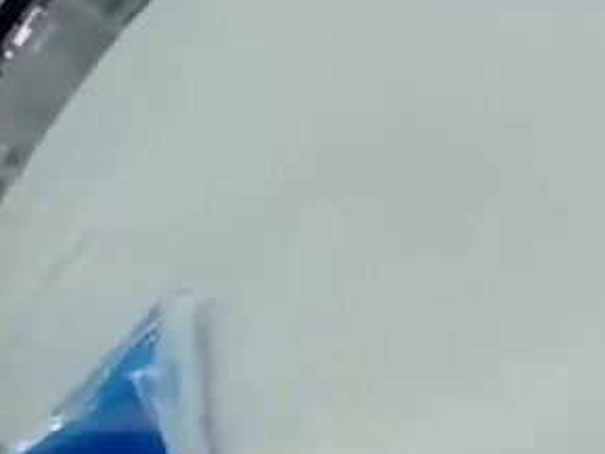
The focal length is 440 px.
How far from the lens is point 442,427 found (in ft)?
0.316

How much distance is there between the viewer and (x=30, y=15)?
265.2cm

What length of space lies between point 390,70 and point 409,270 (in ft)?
0.304

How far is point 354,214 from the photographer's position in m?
0.151

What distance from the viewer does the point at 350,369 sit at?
12.1 cm

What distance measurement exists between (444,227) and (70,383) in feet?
0.729

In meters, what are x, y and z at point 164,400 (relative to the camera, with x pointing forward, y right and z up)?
(0.126, -0.042, -0.054)

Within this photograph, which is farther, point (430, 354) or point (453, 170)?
point (453, 170)

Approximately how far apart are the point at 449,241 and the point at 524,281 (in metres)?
0.027

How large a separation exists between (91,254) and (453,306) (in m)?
0.262

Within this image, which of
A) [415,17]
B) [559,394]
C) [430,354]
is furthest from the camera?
[415,17]

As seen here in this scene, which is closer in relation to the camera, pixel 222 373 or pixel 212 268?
pixel 222 373

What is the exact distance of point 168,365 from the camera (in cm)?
13.7

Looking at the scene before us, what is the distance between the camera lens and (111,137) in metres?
0.405

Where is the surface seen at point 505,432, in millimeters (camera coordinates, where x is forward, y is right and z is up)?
(86, 49, -43)

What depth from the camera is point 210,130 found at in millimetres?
257

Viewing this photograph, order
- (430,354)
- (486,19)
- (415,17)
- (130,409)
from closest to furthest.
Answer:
1. (430,354)
2. (130,409)
3. (486,19)
4. (415,17)

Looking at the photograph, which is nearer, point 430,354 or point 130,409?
point 430,354

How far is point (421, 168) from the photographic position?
142 millimetres

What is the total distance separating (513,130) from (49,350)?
0.309 meters

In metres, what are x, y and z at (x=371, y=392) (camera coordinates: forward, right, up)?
(0.113, 0.020, -0.043)

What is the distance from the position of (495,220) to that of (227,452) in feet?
0.361

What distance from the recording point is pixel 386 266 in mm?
132
